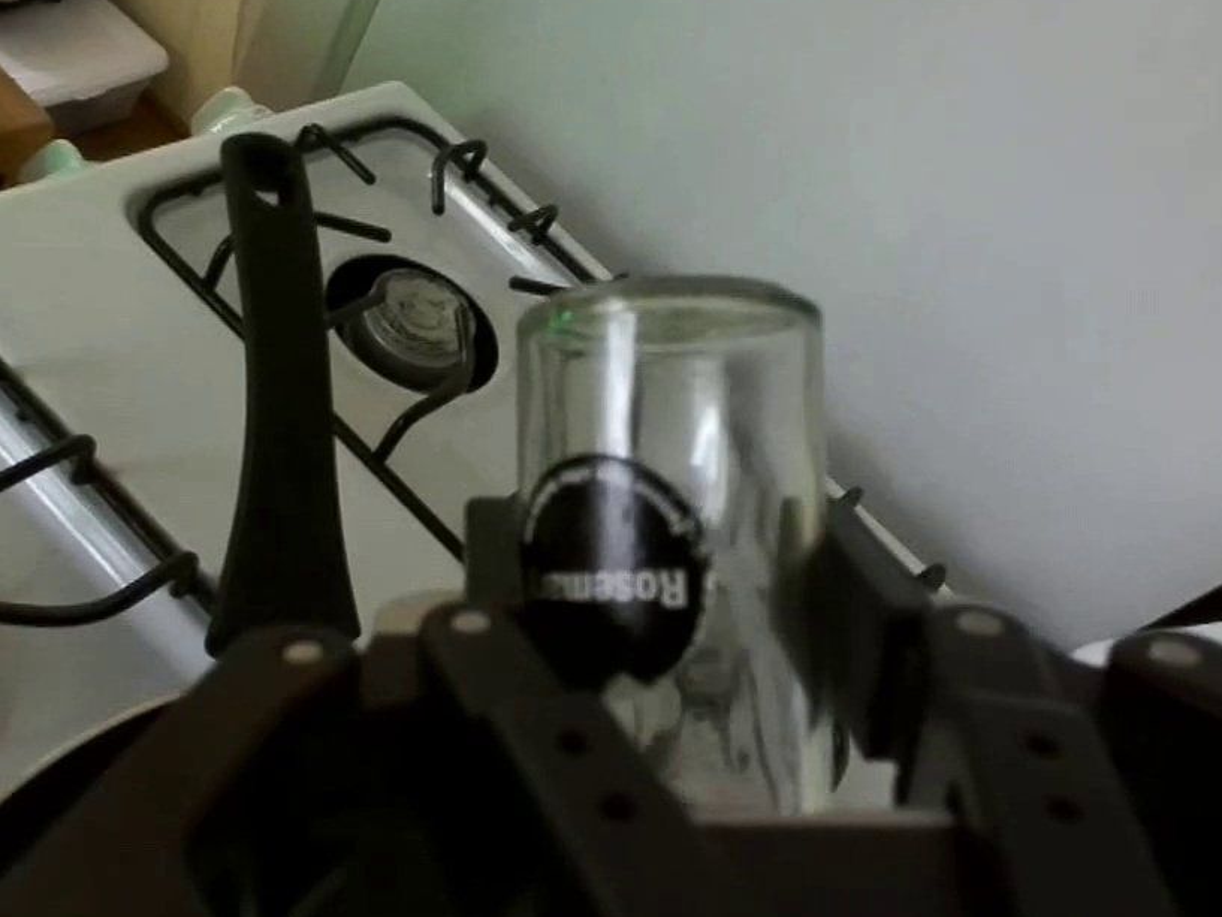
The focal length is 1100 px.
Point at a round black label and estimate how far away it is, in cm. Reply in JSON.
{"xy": [612, 530], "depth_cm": 14.5}
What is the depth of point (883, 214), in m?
0.623
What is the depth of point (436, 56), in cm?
77.4
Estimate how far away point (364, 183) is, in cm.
61.2
